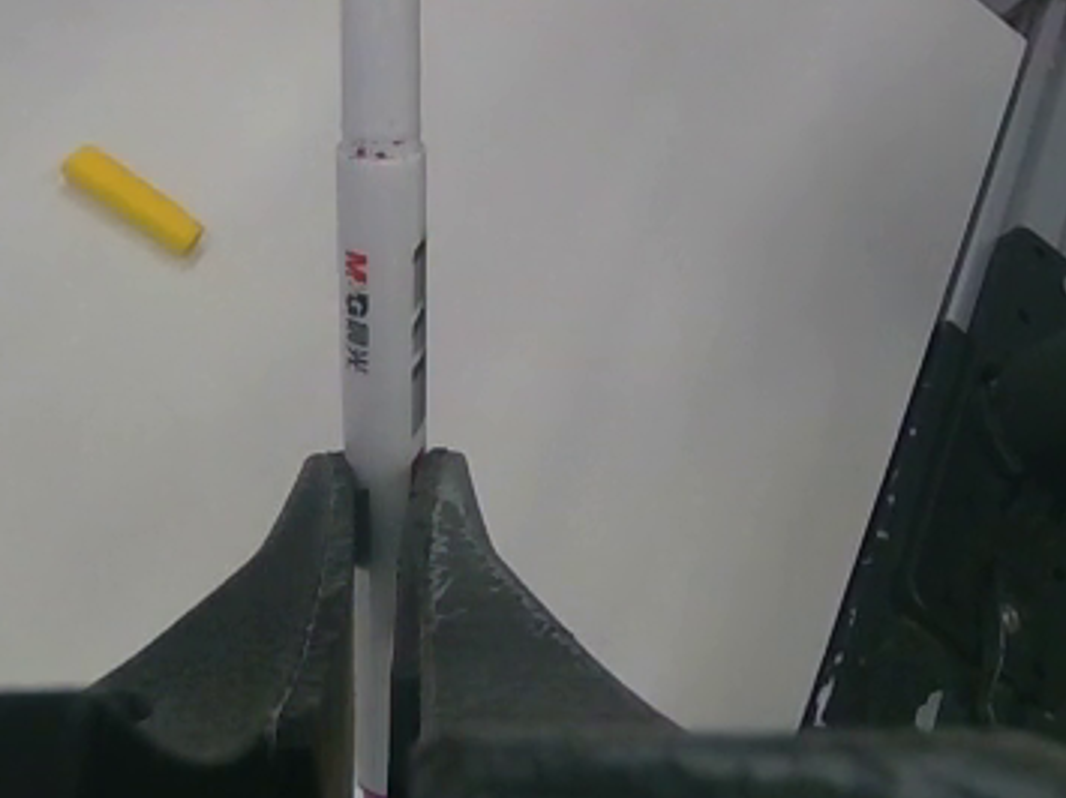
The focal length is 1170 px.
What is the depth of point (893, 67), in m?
0.532
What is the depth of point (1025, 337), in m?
0.467
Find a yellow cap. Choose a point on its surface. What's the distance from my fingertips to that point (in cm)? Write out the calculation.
Where the fingertips would meet: at (391, 480), depth: about 14.8 cm
Yellow cap: at (91, 169), depth: about 32.7 cm
Ahead = object depth - fingertip depth = 32.7 - 14.8 = 17.9 cm
Right of the fingertips: about -9.4 cm
Down from the fingertips: about -5.7 cm
Straight-line distance = sqrt(ahead^2 + right^2 + down^2) = sqrt(17.9^2 + (-9.4)^2 + (-5.7)^2) = 21.0 cm
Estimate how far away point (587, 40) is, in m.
0.451
